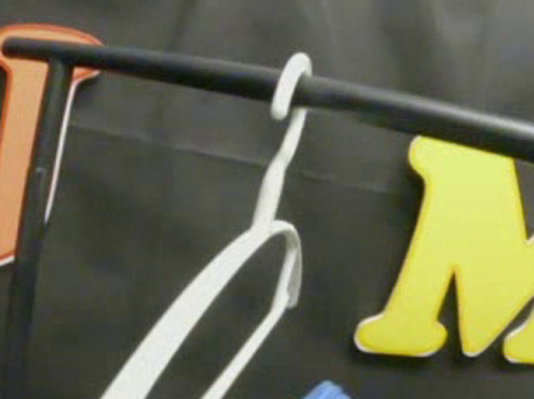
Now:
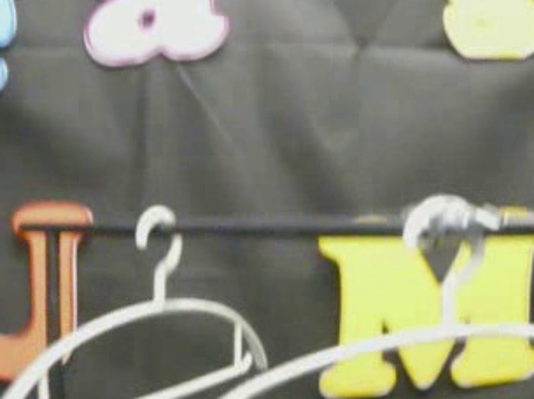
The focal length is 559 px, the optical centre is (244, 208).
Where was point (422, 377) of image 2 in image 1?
[473, 343]
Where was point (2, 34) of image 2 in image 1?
out of view
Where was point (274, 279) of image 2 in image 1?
[339, 185]
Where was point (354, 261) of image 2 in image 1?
[443, 184]
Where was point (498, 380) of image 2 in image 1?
out of view
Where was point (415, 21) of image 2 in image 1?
out of view
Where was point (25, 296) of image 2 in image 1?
out of view
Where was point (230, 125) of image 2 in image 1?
out of view
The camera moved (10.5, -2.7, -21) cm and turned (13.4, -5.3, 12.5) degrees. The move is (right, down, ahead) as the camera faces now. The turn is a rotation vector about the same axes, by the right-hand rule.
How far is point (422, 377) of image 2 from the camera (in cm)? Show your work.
Match in image 1: (473, 343)
Lens distortion: too large to triangulate
Depth ~ 70.3 cm
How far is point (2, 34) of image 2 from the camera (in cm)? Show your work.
Match in image 1: out of view, so can't triangulate
Depth ~ 75.2 cm
